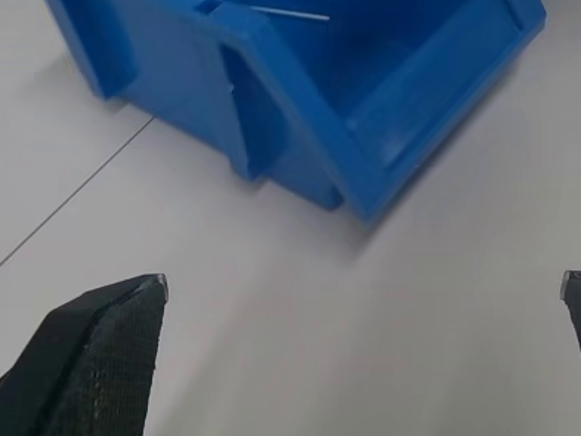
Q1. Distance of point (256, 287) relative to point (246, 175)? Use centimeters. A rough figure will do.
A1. 4 centimeters

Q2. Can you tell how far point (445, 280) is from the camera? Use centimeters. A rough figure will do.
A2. 18 centimeters

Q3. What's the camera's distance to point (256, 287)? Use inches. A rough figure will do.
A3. 8 inches

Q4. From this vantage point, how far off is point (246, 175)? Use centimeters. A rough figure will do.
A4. 21 centimeters

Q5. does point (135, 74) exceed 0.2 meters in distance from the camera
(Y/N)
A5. Y

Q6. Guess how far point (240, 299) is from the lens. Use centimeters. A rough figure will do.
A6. 19 centimeters

